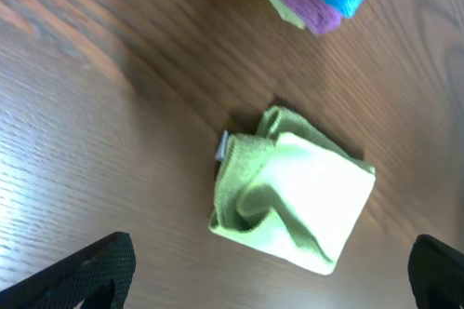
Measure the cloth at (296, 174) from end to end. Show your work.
Real size ≈ 11.2 cm
Opposite edges: (266, 252), (314, 129)
Size in the image = √((314 − 266)² + (252 − 129)²) = 132 px
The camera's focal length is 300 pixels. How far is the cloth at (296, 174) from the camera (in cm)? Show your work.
Distance from the camera = focal length × real size / size in the image = 300 × 11.2 / 132 = 25.5 cm
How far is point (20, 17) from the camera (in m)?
0.17
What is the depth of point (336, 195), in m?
0.28
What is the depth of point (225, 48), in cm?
23.1
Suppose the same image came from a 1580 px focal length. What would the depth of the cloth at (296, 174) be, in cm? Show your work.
Distance from the camera = focal length × real size / size in the image = 1580 × 11.2 / 132 = 134.1 cm
